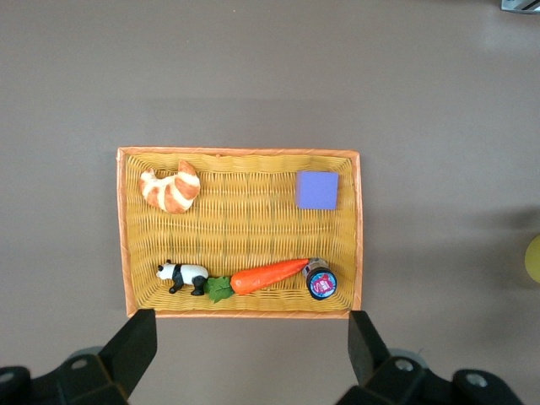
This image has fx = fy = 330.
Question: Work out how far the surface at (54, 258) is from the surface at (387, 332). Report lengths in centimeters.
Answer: 63.7 cm

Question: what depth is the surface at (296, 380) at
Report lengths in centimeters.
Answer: 62.5 cm

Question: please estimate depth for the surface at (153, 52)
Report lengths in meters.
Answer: 0.573 m

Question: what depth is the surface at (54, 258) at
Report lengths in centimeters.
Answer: 59.2 cm

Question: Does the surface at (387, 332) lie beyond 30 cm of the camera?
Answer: Yes

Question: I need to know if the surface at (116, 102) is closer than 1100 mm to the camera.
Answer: Yes

